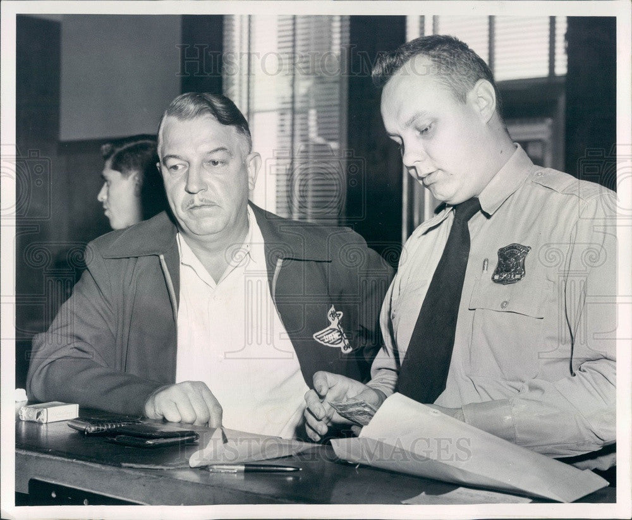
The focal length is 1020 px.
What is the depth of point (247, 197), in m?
1.59
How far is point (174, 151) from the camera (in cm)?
159.4
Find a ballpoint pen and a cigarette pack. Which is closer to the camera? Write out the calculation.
Ballpoint pen: at (249, 468), depth ~ 133.0 cm
Cigarette pack: at (49, 412), depth ~ 152.0 cm
Comparison: 133.0 < 152.0
Answer: ballpoint pen
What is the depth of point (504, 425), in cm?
146.4
